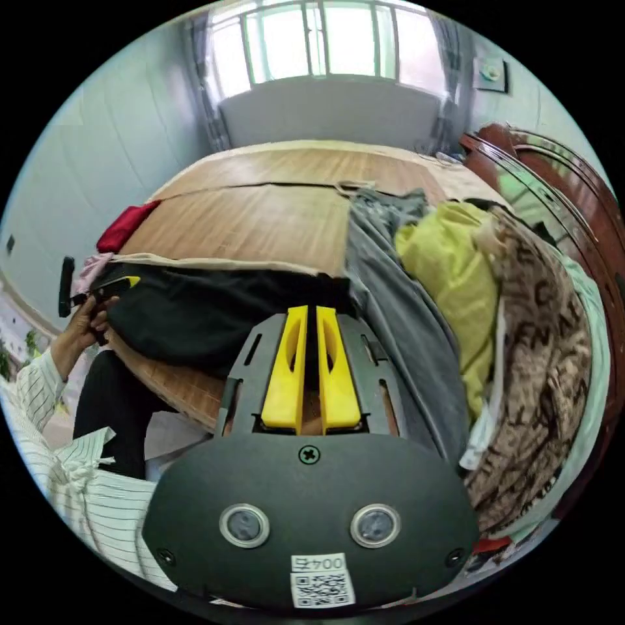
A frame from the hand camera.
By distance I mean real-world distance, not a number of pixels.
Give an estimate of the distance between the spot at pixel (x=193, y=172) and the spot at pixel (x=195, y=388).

51.3 inches.

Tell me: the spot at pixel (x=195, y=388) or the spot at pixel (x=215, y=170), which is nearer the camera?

The spot at pixel (x=195, y=388).

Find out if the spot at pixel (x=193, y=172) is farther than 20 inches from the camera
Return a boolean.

True

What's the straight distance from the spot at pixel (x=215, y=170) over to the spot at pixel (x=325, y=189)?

28.9 inches.

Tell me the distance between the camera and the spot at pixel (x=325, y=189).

20.9 inches.

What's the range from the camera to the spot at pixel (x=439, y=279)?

8.6 inches.

